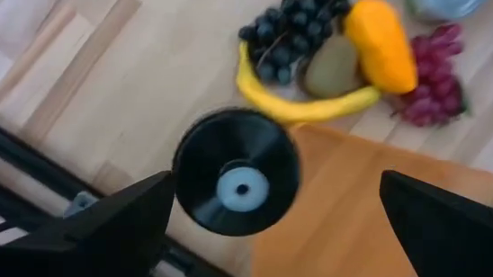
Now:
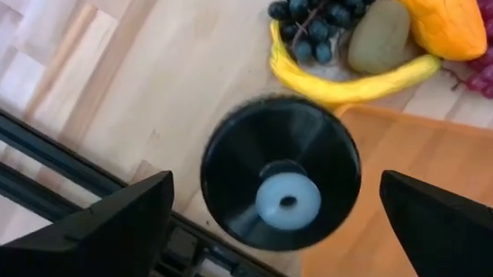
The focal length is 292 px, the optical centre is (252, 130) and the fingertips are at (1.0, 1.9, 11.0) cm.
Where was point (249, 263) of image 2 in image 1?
[203, 266]
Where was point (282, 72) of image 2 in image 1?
[247, 89]
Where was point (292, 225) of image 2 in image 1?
[245, 207]
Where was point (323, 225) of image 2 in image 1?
[271, 211]
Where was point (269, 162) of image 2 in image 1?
[229, 159]
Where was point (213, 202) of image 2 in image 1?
[183, 192]
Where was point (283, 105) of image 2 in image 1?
[244, 116]
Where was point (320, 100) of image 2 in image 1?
[279, 116]
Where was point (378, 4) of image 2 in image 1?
[333, 39]
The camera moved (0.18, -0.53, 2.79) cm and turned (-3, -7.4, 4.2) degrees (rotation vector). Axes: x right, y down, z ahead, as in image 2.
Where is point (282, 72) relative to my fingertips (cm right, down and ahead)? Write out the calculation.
In image 1: (247, 89)
Lens distortion: small
Corrected for the turn = (247, 89) rotated by (3, 7.4, -4.2) degrees = (281, 72)
Disparity in x = 281 - 282 = -1 px, too small to triangulate
Depth by eye ~ 28.9 cm
Right of the camera = (x - centre x) * depth / focal length = (282 - 252) * 28.9 / 292 = 3.0 cm
Down from the camera = (y - centre y) * depth / focal length = (72 - 130) * 28.9 / 292 = -5.7 cm
Offset = (right, down, depth) - fingertips = (3.0, -5.7, 28.9) - (1.0, 1.9, 11.0) = (2.0, -7.6, 17.9) cm
Would the fingertips close on that exact spot? no
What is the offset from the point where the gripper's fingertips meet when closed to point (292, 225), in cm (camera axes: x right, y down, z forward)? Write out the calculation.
In image 1: (245, 207)
Lens distortion: small
Corrected for the turn = (245, 207) rotated by (3, 7.4, -4.2) degrees = (288, 190)
Disparity in y = 190 - 225 = -35 px
Pixels from centre = 190 - 130 = 60 px
Depth = (focal length * move down - pixels from centre * move ahead) / disparity = (292 * (-0.53) - 60 * 2.79) / (-35) = (-154.76 - 167.4) / (-35) = -322.16 / (-35) = 9.2 cm
Right of the camera = (x - centre x) * depth / focal length = (292 - 252) * 9.2 / 292 = 1.3 cm
Down from the camera = (y - centre y) * depth / focal length = (225 - 130) * 9.2 / 292 = 3.0 cm
Offset = (right, down, depth) - fingertips = (1.3, 3.0, 9.2) - (1.0, 1.9, 11.0) = (0.3, 1.1, -1.8) cm
Would the fingertips close on that exact spot? yes
